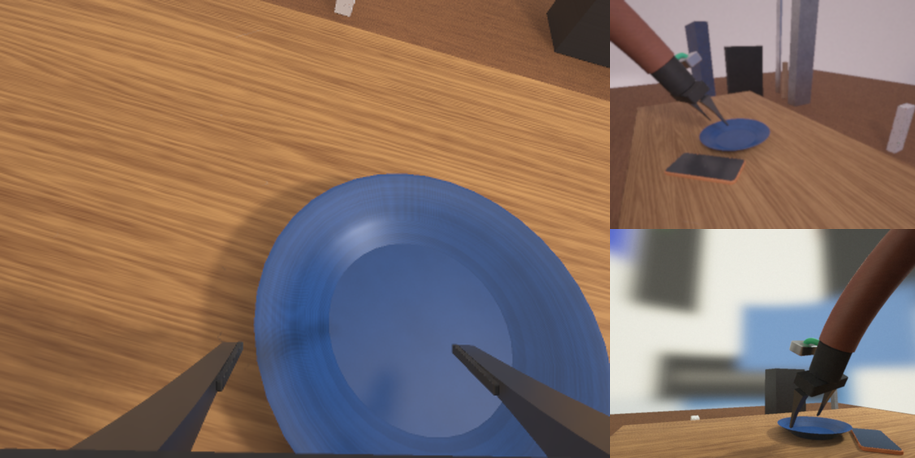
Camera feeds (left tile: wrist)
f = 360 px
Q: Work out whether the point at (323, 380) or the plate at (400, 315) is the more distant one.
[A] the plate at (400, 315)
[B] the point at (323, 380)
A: A
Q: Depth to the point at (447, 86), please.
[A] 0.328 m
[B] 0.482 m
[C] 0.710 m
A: A
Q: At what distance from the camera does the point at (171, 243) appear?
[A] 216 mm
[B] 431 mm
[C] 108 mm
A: A
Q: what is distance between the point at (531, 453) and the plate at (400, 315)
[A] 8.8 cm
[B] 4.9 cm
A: A
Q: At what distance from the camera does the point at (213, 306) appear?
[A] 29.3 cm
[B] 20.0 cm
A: B
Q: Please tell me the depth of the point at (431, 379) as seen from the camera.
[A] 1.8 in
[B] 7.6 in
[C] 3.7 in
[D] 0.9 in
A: B
